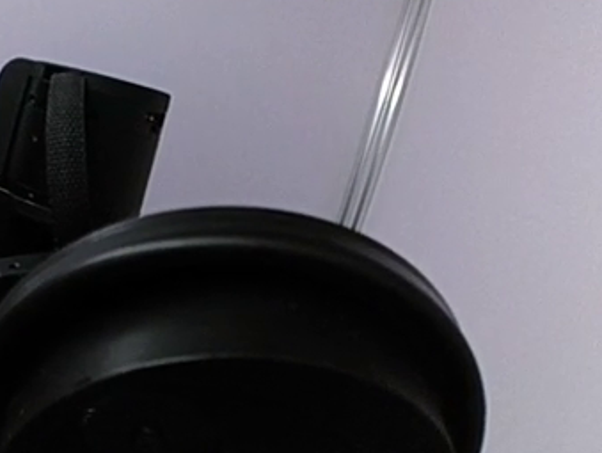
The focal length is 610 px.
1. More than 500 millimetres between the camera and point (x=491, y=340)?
yes
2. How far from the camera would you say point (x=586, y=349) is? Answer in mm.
648 millimetres
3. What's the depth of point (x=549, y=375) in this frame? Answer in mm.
676 millimetres
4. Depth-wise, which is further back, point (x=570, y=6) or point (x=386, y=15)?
point (x=386, y=15)
